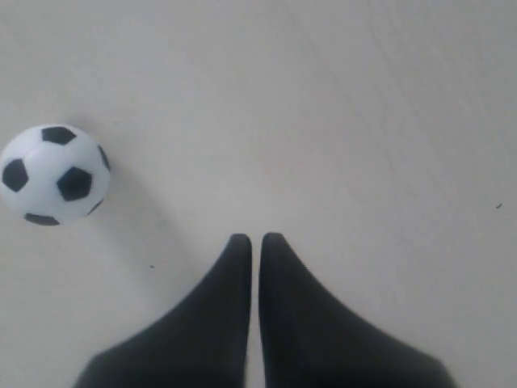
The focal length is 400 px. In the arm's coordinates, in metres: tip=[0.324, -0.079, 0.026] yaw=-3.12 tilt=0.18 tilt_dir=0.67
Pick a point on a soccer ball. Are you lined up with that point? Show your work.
Soccer ball: at (56, 175)
Going straight down, the gripper lands at: (275, 211)
Error right in the image ≈ -0.065 m
Error up in the image ≈ 0.025 m
Image right, in the arm's axes = (cos(yaw), sin(yaw)) = (cos(-3.12), sin(-3.12)) = (-1.000, -0.022)
Image up, in the arm's axes = (-sin(yaw), cos(yaw)) = (0.022, -1.000)
Move = error right × image right + error up × image up = -0.065 × (-1.000, -0.022) + 0.025 × (0.022, -1.000) = (0.066, -0.024) m
New position = tip + move = (0.324, -0.079) + (0.066, -0.024) = (0.390, -0.103) m
Distance to move = √(0.066² + (-0.024)²) = 0.070 m
Lined up (within 0.02 m)? 0.070 ≥ 0.02, so no
